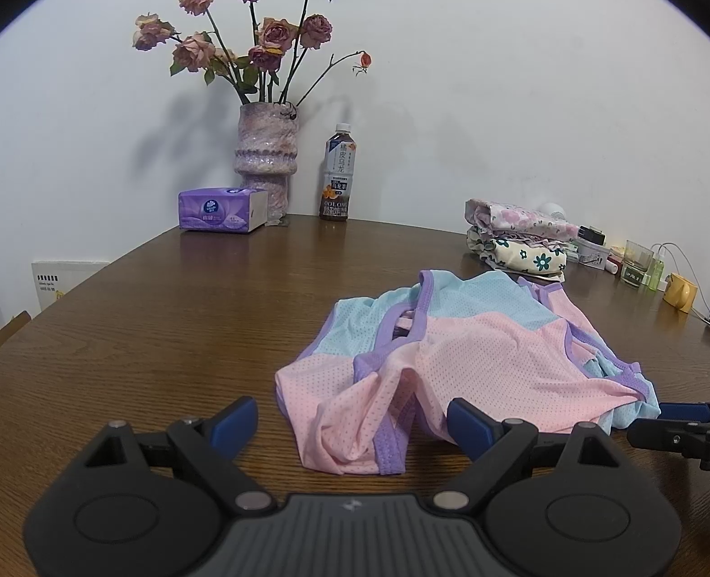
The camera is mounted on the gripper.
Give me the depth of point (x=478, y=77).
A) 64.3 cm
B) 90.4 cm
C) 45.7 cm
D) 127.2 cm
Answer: A
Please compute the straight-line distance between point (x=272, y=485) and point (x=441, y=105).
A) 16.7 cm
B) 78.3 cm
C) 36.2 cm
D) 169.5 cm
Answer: B
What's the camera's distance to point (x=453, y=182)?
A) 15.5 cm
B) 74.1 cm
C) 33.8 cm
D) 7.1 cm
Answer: B
